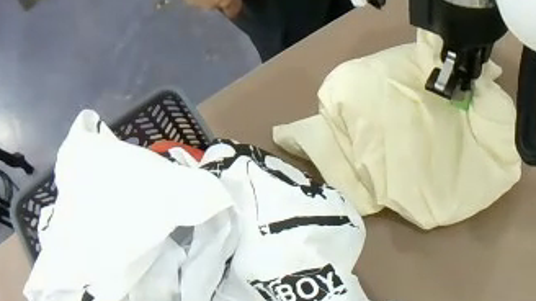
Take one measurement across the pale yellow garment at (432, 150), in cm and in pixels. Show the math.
Physical size ≈ 21.3 cm
Endpoints: (345, 62), (487, 205)
Size in pixels = √((487 - 345)² + (205 - 62)²) = 202 px
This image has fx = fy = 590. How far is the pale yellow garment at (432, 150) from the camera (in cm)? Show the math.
Depth = focal length × physical size / size in pixels = 590 × 21.3 / 202 = 62.2 cm
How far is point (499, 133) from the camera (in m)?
0.604
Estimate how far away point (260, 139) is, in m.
0.677
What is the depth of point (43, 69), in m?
1.816
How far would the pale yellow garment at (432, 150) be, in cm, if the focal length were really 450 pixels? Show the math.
Depth = focal length × physical size / size in pixels = 450 × 21.3 / 202 = 47.5 cm
